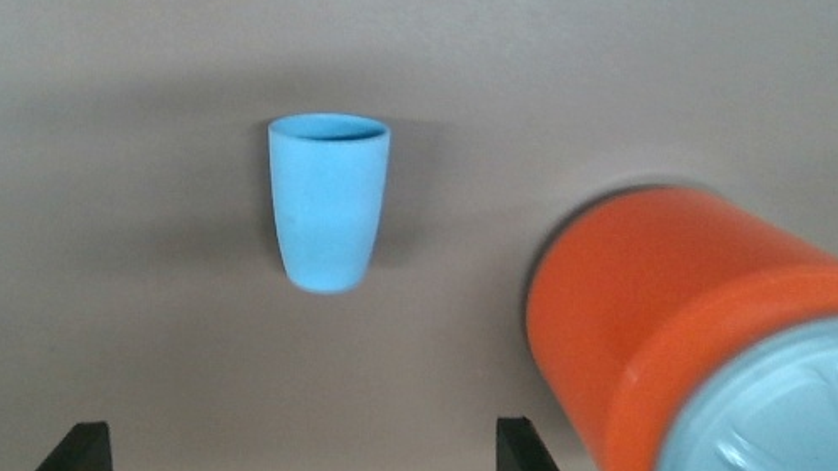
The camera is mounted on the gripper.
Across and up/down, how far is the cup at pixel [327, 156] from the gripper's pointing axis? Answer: right 0.1 cm / up 5.5 cm
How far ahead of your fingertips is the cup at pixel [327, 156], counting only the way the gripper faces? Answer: ~22.9 cm
